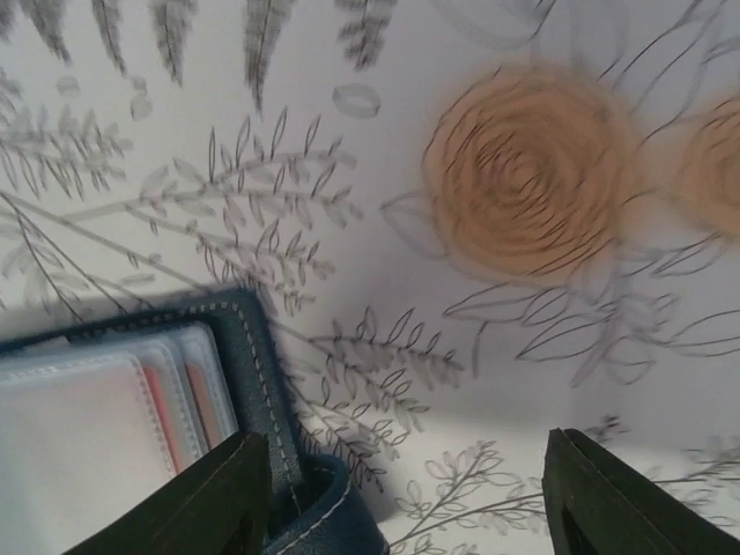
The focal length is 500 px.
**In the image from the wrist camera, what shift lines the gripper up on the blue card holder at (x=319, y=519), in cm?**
1.9 cm to the left, 1.9 cm down

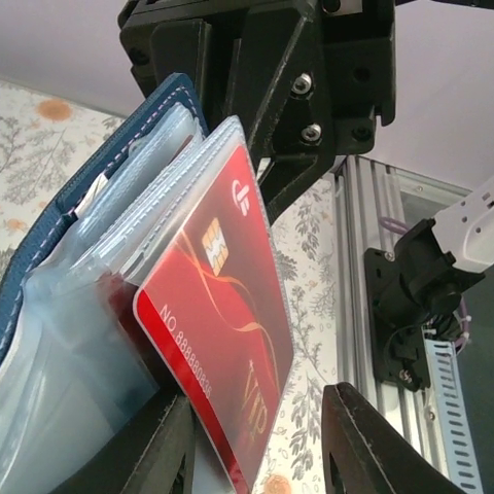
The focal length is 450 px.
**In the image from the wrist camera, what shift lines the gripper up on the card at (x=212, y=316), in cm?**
1.0 cm to the left, 1.7 cm up

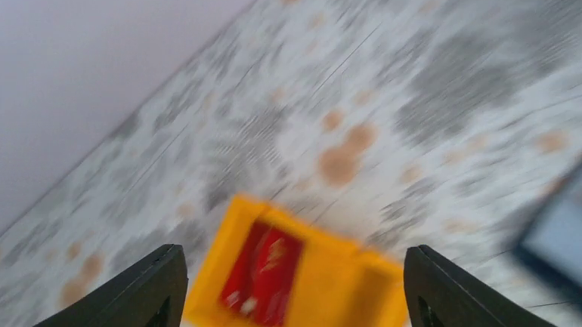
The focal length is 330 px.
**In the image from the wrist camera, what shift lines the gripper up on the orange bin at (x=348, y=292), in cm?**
5.4 cm to the right, 19.8 cm down

